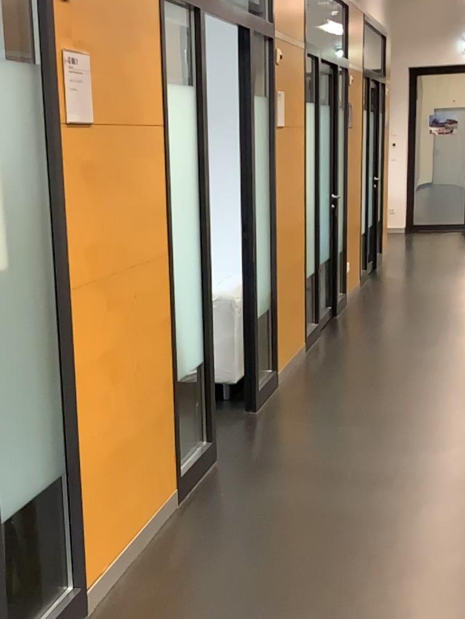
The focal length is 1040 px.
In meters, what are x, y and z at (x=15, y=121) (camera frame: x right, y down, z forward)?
(-0.61, -0.53, 2.94)

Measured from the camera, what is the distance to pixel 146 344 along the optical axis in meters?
3.93

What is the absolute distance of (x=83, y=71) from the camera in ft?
11.0

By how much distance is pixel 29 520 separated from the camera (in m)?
3.01

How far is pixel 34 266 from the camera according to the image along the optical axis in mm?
3007

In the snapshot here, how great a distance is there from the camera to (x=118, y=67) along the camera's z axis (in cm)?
366

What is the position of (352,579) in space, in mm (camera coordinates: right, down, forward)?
(418, 940, 3581)

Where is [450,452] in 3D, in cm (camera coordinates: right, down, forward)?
(102, 67, 489)

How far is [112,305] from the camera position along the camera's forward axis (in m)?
3.64

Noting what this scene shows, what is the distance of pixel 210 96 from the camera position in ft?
15.7

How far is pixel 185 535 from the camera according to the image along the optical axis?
4.01 m

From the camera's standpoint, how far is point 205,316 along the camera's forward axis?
4.81 m
